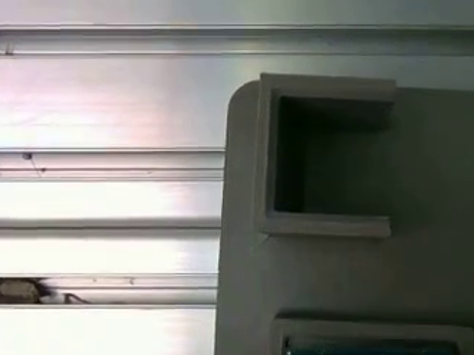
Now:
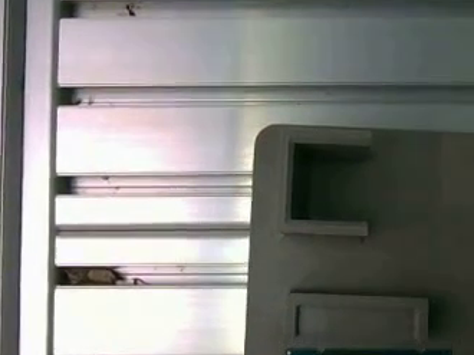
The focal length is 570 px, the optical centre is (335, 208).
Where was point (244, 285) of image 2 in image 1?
[214, 305]
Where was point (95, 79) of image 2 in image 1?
[11, 20]
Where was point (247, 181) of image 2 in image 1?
[222, 160]
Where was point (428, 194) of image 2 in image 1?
[472, 180]
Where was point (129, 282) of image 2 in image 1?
[59, 299]
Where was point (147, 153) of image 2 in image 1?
[82, 120]
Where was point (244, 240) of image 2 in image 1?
[215, 243]
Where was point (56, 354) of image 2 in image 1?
out of view
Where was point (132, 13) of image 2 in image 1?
out of view
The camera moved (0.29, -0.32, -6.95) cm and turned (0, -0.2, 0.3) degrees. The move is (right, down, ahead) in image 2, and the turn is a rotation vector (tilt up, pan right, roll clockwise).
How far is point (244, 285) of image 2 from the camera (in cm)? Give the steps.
Match in image 1: (214, 305)
Lens distortion: small
With the camera's turn undone = (214, 305) rotated by (0, 0.2, -0.3) degrees = (217, 306)
Shift in x = 217 − 244 = -27 px
Pixels from centre = 217 − 335 = -118 px
Depth = (focal length × move right − pixels from centre × move ahead) / shift = (570 × 0.29 − (-118) × (-6.95)) / (-27) = (165.3 − 820.1) / (-27) = -654.8 / (-27) = 24.3 cm
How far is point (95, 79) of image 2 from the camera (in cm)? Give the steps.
Match in image 1: (11, 20)
Lens distortion: small
With the camera's turn undone = (11, 20) rotated by (0, 0.2, -0.3) degrees = (13, 22)
Shift in x = 13 − 95 = -82 px
Pixels from centre = 13 − 335 = -322 px
Depth = (focal length × move right − pixels from centre × move ahead) / shift = (570 × 0.29 − (-322) × (-6.95)) / (-82) = (165.3 − 2237.9) / (-82) = -2072.6 / (-82) = 25.3 cm
